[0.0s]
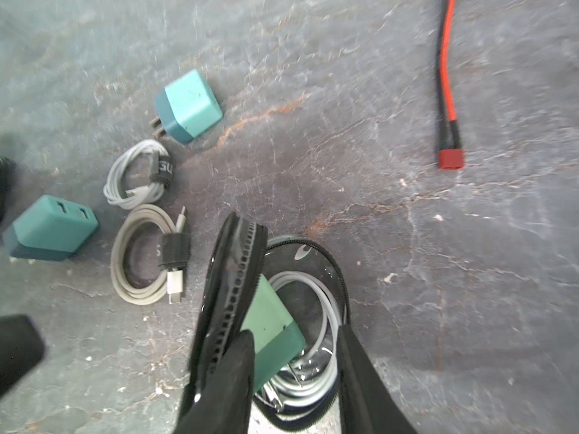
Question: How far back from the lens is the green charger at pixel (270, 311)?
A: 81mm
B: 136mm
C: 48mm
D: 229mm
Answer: B

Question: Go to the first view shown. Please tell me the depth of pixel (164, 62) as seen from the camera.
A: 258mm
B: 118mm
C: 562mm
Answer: A

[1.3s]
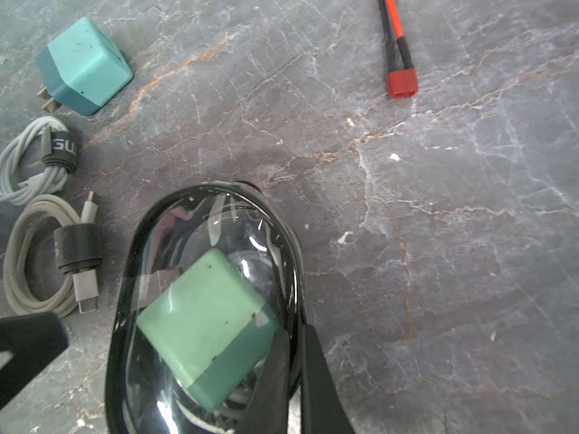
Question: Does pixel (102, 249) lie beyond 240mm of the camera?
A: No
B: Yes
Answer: A

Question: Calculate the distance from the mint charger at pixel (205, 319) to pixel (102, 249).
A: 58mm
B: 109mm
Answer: B

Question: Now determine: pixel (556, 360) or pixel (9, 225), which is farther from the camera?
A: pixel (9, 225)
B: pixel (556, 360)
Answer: A

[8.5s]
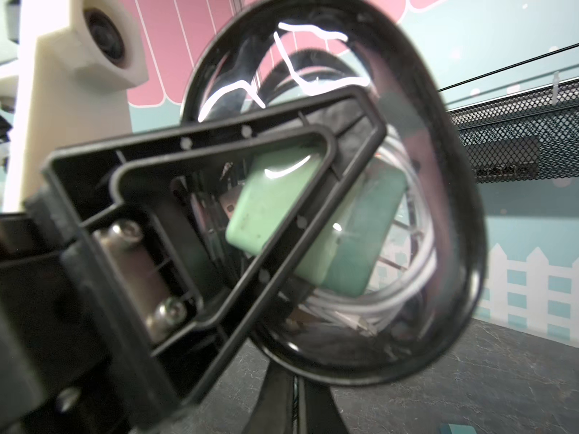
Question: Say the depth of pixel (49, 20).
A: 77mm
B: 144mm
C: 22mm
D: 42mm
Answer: A

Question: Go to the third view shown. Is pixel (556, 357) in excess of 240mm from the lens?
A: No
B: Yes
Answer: B

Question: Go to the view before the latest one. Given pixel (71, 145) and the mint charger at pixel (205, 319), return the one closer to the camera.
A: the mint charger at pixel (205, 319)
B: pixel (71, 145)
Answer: A

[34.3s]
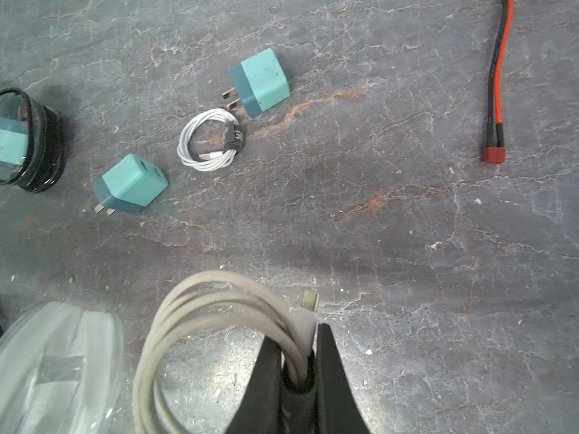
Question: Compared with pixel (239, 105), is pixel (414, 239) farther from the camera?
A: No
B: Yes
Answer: A

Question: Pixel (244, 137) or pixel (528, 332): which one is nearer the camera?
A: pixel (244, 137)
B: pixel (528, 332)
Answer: B

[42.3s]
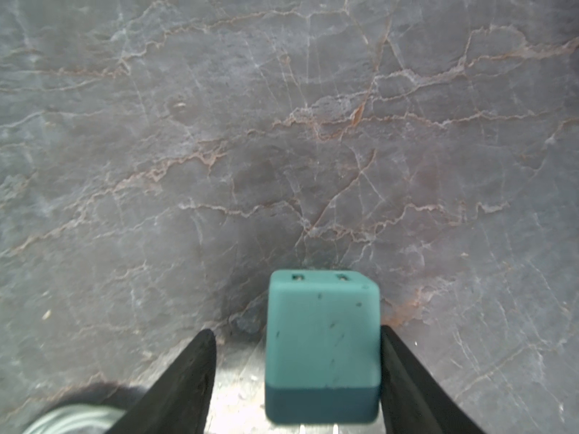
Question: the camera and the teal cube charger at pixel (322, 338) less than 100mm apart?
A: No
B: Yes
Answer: B

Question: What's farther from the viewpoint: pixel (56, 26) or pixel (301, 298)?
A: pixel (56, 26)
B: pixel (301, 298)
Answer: A

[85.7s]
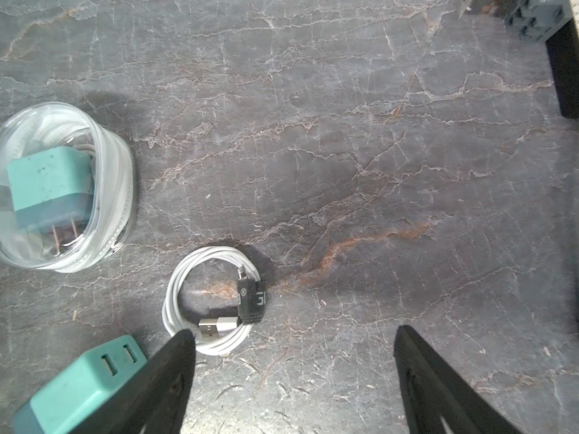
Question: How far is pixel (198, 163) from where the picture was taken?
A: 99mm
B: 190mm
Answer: B

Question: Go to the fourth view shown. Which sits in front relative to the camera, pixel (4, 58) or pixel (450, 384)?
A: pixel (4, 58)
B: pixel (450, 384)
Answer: B

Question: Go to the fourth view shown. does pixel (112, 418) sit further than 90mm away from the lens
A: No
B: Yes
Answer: B

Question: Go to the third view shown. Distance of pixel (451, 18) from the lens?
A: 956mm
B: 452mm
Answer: B

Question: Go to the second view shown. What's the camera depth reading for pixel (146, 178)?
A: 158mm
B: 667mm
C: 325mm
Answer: A

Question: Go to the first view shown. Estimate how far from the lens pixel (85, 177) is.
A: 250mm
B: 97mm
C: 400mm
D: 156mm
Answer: A

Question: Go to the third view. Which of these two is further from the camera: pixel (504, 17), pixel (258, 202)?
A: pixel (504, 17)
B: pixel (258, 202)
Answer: A

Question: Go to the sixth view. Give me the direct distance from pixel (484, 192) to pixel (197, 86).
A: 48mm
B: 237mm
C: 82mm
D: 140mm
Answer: B

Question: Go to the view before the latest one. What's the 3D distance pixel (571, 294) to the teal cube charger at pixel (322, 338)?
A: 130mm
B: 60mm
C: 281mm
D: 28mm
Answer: A

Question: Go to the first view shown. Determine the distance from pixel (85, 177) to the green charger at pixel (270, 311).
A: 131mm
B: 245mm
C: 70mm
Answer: B

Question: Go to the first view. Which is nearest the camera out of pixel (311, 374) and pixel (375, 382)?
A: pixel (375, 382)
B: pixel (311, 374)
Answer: A

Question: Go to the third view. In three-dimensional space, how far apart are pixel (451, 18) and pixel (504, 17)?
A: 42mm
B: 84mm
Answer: B

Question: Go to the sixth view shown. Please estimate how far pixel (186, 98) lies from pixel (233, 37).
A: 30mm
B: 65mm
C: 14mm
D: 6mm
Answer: B

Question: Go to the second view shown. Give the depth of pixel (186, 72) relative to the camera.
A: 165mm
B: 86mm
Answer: A

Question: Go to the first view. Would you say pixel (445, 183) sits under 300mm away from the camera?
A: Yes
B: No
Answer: A

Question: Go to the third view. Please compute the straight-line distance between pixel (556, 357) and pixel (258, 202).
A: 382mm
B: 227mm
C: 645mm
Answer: C

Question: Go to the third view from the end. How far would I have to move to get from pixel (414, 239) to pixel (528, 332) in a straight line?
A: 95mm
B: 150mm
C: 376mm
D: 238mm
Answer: A

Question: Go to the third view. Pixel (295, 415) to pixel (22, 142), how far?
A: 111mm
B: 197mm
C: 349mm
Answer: A

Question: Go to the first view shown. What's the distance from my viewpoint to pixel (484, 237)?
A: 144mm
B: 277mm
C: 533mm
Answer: A

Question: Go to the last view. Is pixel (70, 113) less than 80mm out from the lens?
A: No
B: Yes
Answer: A

